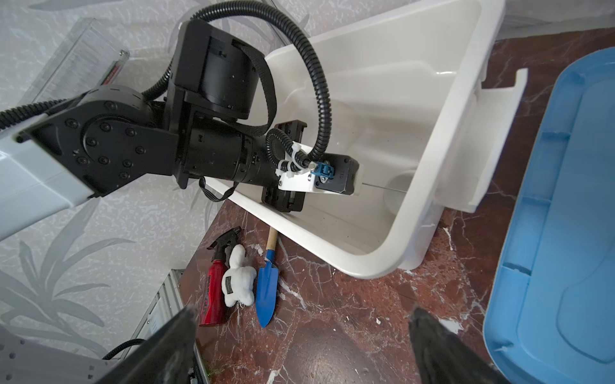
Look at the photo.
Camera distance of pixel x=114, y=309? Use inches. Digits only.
23.5
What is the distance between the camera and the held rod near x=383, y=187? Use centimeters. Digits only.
33.4
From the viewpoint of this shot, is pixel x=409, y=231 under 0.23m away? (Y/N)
Y
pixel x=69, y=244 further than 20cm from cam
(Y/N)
Y
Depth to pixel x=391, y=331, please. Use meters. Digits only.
0.267
